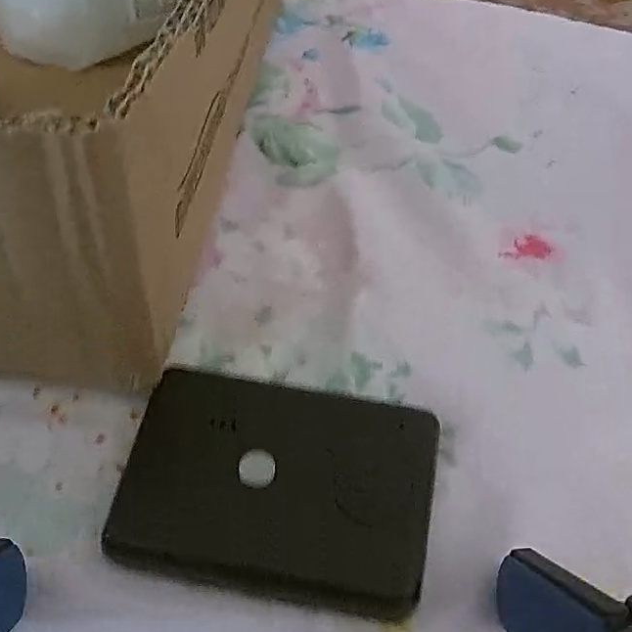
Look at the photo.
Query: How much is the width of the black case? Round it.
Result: 7 centimetres.
